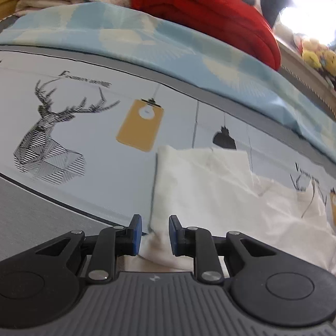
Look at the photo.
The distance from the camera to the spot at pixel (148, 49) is 44.7 centimeters.
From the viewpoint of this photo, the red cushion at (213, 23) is 47.3 centimeters away.
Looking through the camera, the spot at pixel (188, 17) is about 47.5 centimeters away.
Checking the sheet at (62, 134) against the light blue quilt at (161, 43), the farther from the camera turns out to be the light blue quilt.
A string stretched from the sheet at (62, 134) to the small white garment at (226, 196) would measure 28.1 centimeters.
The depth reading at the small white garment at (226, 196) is 30.1 centimeters.
